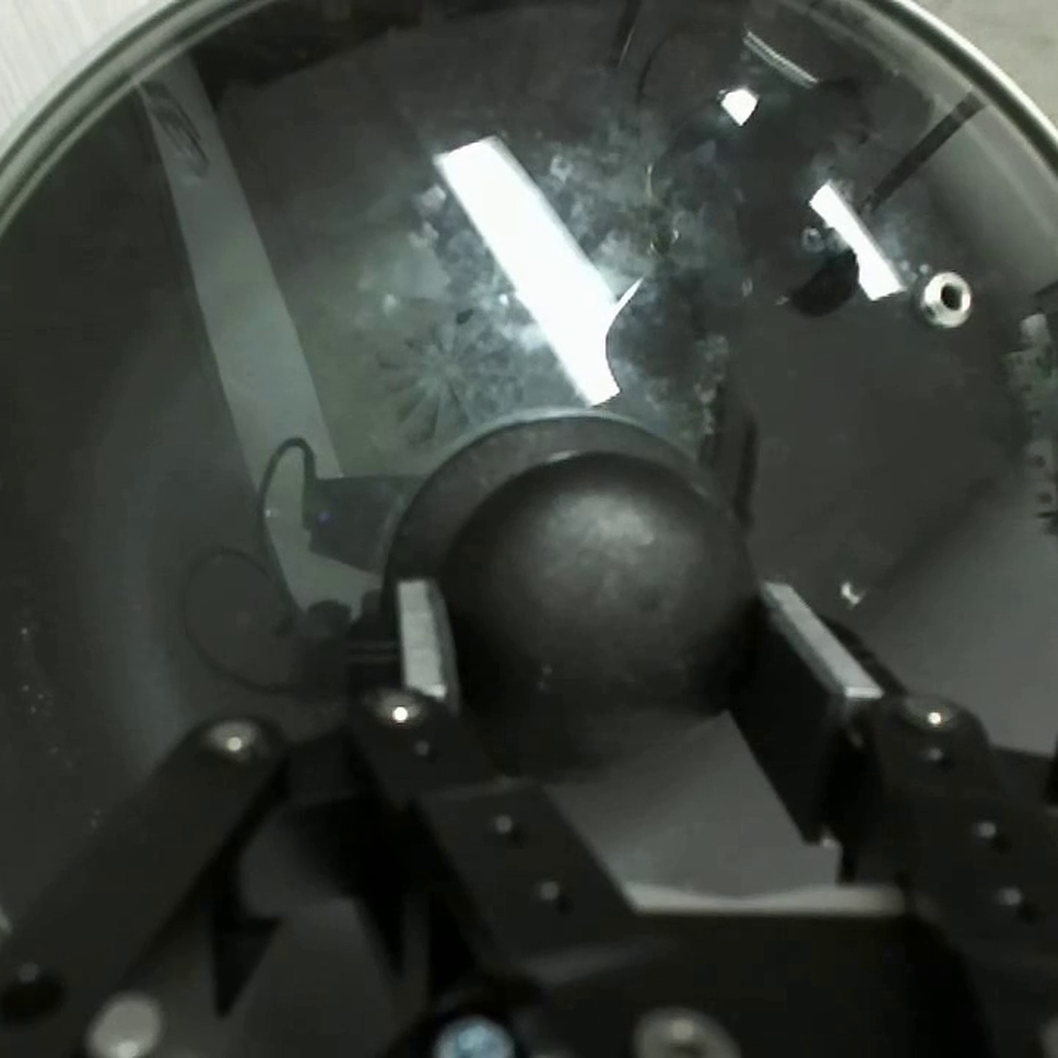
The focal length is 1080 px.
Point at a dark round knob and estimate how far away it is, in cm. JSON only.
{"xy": [600, 567], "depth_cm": 15.5}
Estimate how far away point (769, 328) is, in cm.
22.0
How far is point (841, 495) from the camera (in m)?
0.219
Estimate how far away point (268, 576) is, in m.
0.223
